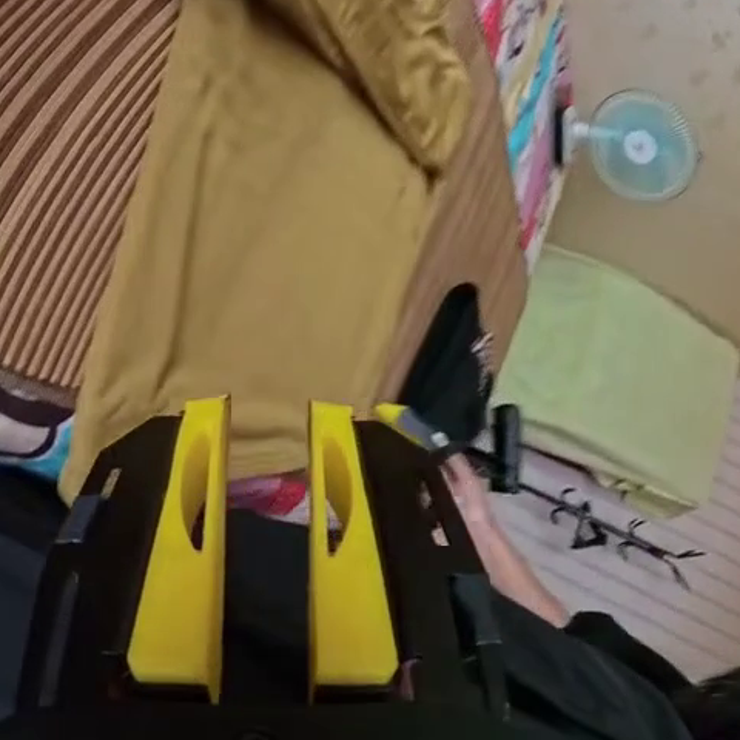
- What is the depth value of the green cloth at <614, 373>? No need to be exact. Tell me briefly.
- Looking through the camera, the green cloth at <614, 373> is about 266 centimeters away.
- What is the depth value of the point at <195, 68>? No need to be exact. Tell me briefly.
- Looking through the camera, the point at <195, 68> is about 31 centimeters away.
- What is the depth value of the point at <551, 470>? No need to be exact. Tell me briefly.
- Looking through the camera, the point at <551, 470> is about 294 centimeters away.
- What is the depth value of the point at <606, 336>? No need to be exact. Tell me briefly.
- Looking through the camera, the point at <606, 336> is about 269 centimeters away.
